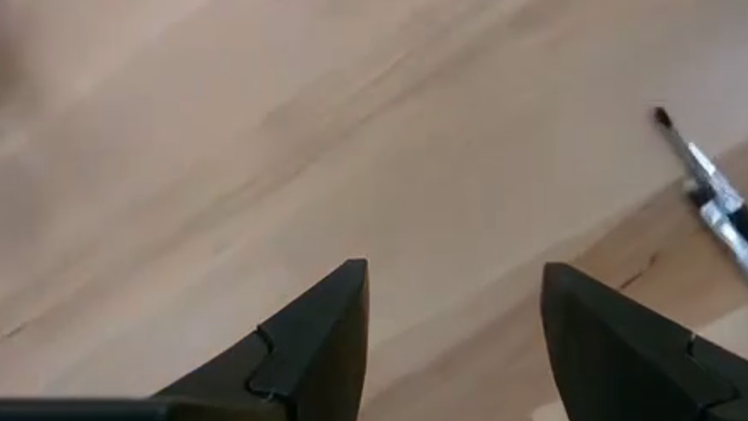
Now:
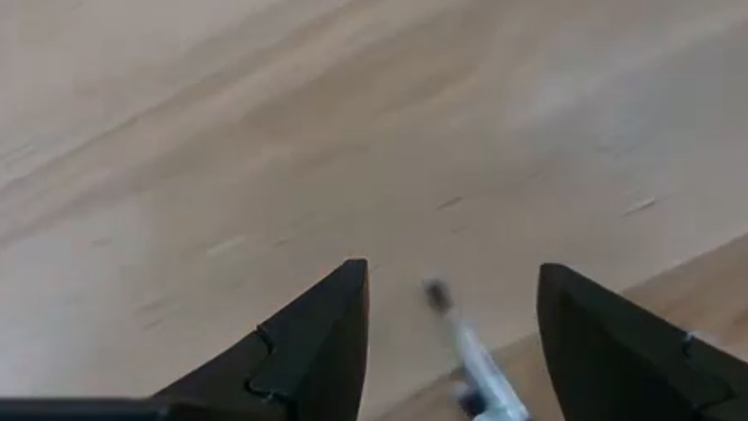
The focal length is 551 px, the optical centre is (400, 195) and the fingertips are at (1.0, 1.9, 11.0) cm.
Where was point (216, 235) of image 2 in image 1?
[507, 94]
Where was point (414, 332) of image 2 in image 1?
[645, 146]
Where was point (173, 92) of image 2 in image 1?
[468, 7]
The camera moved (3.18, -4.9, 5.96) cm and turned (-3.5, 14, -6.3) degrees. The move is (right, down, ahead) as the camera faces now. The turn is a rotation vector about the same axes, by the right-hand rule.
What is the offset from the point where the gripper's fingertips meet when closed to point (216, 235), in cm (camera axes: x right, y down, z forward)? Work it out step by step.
Match in image 1: (507, 94)
Lens distortion: small
Without the rotation = (507, 94) rotated by (3.5, -14, 6.3) degrees = (384, 66)
Parallax in y = 66 − 235 = -169 px
Pixels from centre = 66 − 195 = -129 px
Depth = (focal length × move down − pixels from centre × move ahead) ÷ parallax = (551 × (-4.9) − (-129) × 5.96) ÷ (-169) = (-2699.9 − (-768.84)) ÷ (-169) = -1931.06 ÷ (-169) = 11.4 cm
Right of the camera = (x − centre x) × depth ÷ focal length = (216 − 400) × 11.4 ÷ 551 = -3.8 cm
Down from the camera = (y − centre y) × depth ÷ focal length = (235 − 195) × 11.4 ÷ 551 = 0.8 cm
From the fingertips = (right, down, depth) − fingertips = (-3.8, 0.8, 11.4) − (1.0, 1.9, 11.0) = (-4.8, -1.1, 0.4) cm
Would the fingertips close on that exact spot? maybe
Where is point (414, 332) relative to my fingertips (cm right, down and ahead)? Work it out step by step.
Match in image 1: (645, 146)
Lens distortion: small
Without the rotation = (645, 146) rotated by (3.5, -14, 6.3) degrees = (503, 135)
Parallax in y = 135 − 332 = -197 px
Pixels from centre = 135 − 195 = -60 px
Depth = (focal length × move down − pixels from centre × move ahead) ÷ parallax = (551 × (-4.9) − (-60) × 5.96) ÷ (-197) = (-2699.9 − (-357.6)) ÷ (-197) = -2342.3 ÷ (-197) = 11.9 cm
Right of the camera = (x − centre x) × depth ÷ focal length = (414 − 400) × 11.9 ÷ 551 = 0.3 cm
Down from the camera = (y − centre y) × depth ÷ focal length = (332 − 195) × 11.9 ÷ 551 = 3.0 cm
From the fingertips = (right, down, depth) − fingertips = (0.3, 3.0, 11.9) − (1.0, 1.9, 11.0) = (-0.7, 1.1, 0.9) cm
Would the fingertips close on that exact spot? maybe
